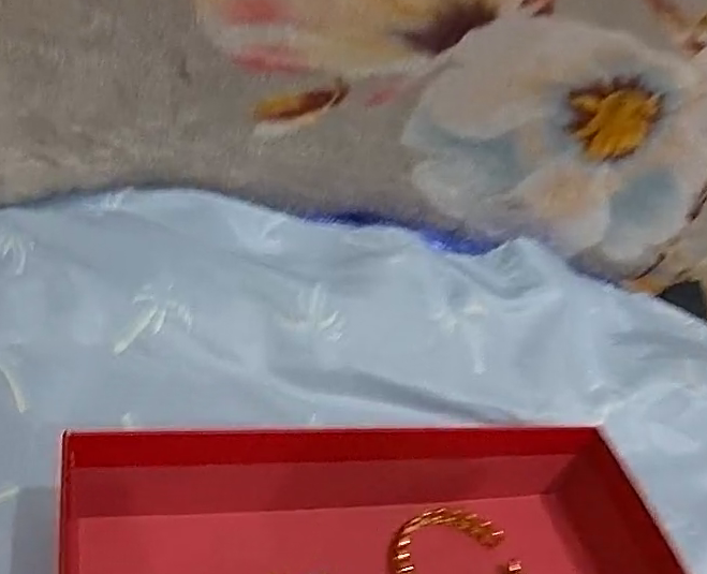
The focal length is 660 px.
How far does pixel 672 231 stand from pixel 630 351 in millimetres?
121

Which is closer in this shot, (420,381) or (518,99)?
(420,381)

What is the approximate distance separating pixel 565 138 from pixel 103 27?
0.287 metres

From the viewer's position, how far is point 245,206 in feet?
1.382

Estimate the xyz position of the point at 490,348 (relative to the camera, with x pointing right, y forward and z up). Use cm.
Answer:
(7.7, 36.7, -3.3)

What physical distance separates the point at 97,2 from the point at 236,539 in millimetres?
291

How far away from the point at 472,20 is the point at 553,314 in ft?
0.596

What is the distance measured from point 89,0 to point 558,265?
1.107 ft

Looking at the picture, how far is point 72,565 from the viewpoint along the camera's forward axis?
192 millimetres

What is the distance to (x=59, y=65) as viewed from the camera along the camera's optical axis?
349 millimetres

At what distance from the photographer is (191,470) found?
23.8cm

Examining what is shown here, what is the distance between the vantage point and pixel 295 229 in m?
0.418

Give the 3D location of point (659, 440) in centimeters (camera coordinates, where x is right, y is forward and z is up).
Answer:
(18.4, 35.7, -8.3)

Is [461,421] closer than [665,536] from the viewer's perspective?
No

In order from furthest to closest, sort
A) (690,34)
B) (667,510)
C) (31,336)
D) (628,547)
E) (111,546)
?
1. (690,34)
2. (667,510)
3. (31,336)
4. (628,547)
5. (111,546)

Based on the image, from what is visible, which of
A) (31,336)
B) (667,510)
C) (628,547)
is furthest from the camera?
(667,510)

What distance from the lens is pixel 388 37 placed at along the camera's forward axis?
0.362 meters

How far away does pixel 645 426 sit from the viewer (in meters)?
0.360

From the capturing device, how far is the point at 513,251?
1.428ft

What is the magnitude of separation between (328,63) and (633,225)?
0.250 metres

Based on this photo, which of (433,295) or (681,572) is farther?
(433,295)

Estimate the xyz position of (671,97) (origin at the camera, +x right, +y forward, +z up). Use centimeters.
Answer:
(20.4, 38.3, 13.1)

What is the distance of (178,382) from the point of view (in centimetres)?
30.8
